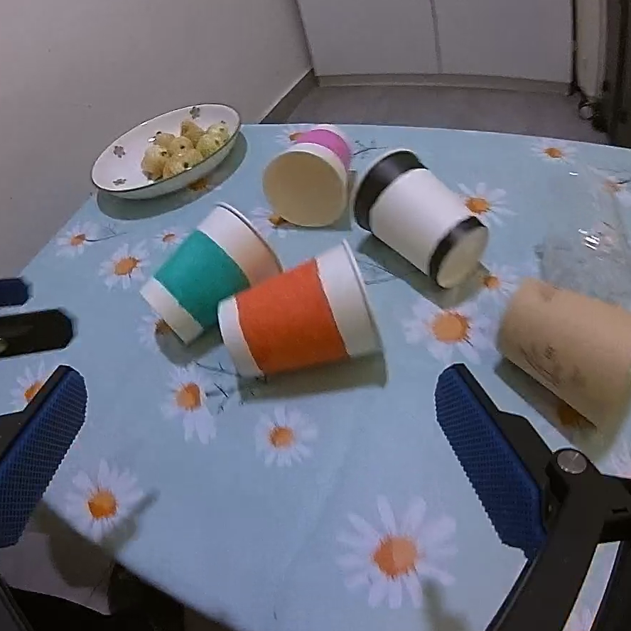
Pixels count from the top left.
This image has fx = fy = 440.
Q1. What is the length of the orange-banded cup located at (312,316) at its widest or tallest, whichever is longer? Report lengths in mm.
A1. 90 mm.

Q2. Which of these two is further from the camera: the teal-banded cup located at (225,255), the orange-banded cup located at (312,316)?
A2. The teal-banded cup.

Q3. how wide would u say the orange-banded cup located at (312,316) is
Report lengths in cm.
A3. 5.9 cm.

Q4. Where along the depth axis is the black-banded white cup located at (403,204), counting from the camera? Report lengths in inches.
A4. 11.6 in.

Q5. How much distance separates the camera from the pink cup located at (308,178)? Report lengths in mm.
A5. 364 mm.

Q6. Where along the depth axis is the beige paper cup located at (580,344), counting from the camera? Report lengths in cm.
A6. 17.8 cm.

